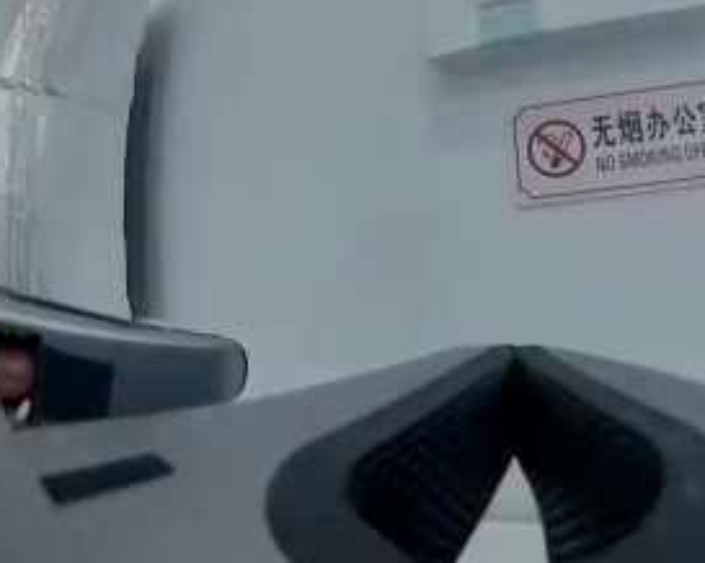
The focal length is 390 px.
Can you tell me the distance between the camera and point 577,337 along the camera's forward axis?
373 millimetres

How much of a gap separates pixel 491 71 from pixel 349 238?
0.28 m

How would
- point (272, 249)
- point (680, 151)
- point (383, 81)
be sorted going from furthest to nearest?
point (272, 249) > point (383, 81) > point (680, 151)

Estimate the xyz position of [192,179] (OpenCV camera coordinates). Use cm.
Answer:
(-28.7, -16.2, 70.3)

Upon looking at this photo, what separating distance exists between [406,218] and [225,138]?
36.2cm

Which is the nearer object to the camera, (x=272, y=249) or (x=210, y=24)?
(x=272, y=249)

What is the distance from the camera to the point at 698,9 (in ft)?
0.68

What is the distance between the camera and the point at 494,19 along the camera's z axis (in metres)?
0.33

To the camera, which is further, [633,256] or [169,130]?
[169,130]

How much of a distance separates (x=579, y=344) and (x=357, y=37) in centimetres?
48.9

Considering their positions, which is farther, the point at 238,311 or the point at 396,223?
the point at 238,311

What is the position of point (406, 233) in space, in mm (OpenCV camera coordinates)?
(63, -56, 474)

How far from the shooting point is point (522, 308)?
40.4cm

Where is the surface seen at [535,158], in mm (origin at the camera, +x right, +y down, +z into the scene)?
(192, -126, 371)

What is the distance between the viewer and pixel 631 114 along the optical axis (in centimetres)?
30.3

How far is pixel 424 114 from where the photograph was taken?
0.44 metres

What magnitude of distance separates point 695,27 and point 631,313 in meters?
0.32

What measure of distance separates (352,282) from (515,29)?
14.39 inches

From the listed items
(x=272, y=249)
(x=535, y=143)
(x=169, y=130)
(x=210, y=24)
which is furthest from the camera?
(x=169, y=130)

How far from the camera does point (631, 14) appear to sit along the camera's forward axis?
24.6 cm

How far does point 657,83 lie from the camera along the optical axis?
0.28 meters

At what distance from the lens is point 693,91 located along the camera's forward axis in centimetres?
25.7

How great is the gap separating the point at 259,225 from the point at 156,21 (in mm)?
609
